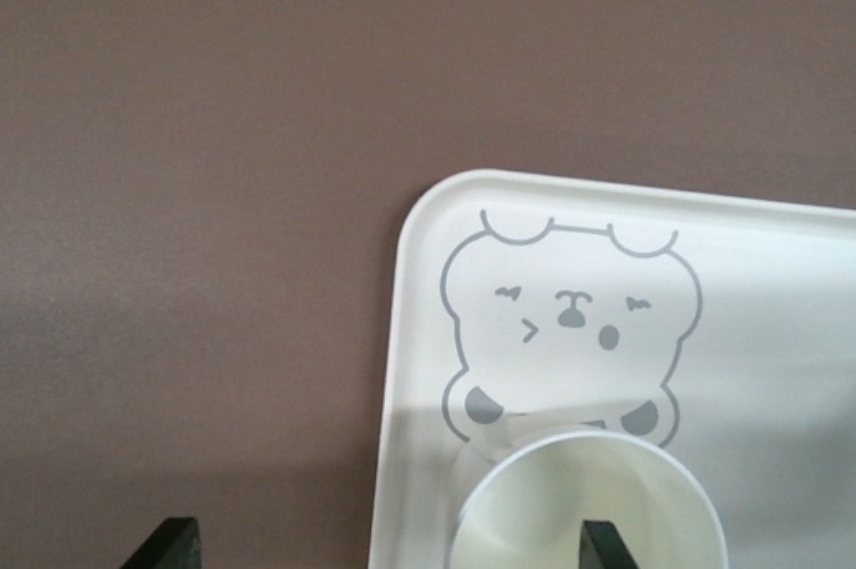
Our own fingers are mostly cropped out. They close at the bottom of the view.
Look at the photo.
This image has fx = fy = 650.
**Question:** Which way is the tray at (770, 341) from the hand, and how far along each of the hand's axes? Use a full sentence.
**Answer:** The end effector reaches the tray with its fingertips after moving 5.8 inches to the right, 1.6 inches up and 3.8 inches forward.

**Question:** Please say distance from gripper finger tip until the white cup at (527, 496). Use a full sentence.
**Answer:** The distance separating the white cup at (527, 496) from the fingertips is 3.9 inches.

